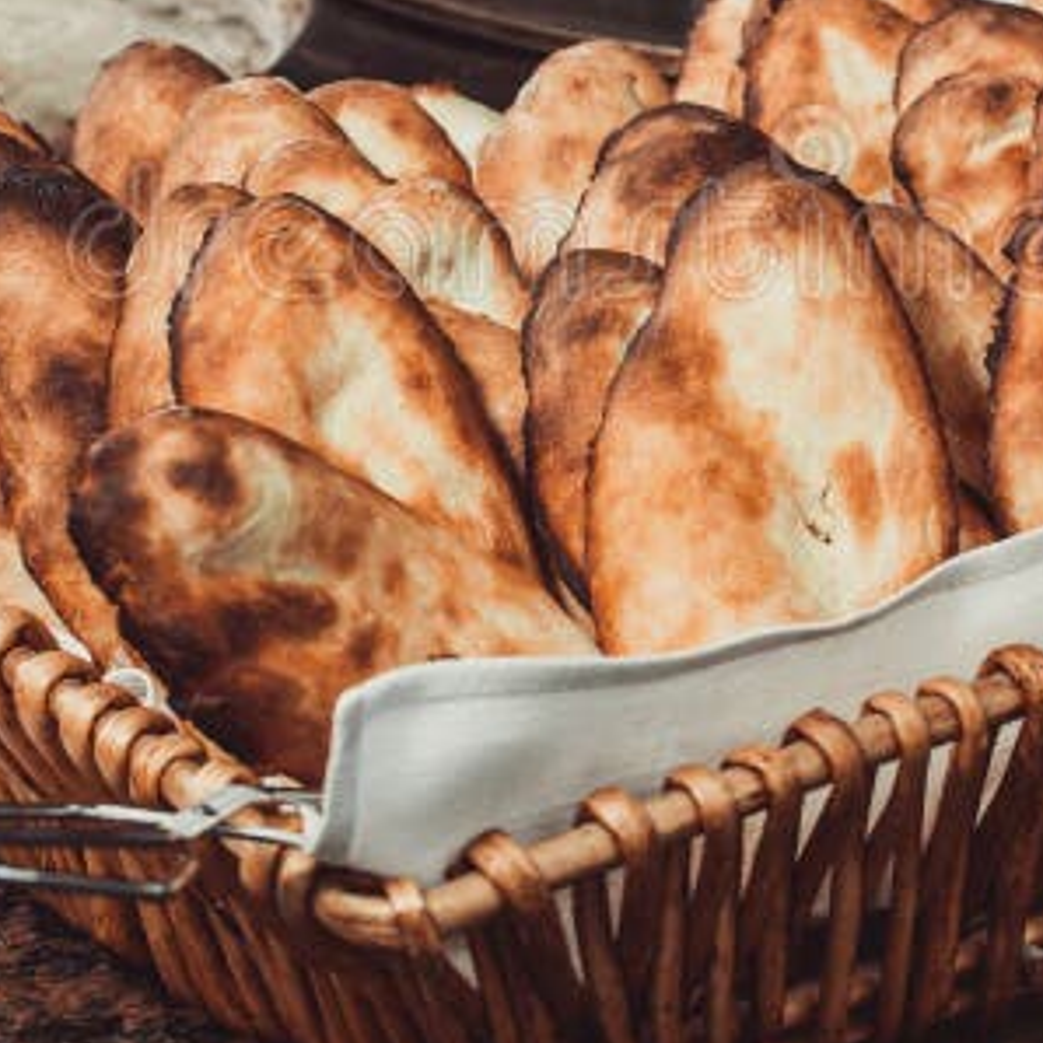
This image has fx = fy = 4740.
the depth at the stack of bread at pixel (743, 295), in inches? 46.4 inches
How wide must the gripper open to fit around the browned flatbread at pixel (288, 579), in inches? 2.8 inches
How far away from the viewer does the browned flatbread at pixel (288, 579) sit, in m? 1.135 metres
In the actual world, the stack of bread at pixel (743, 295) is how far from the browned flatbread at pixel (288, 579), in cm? 13.6 centimetres
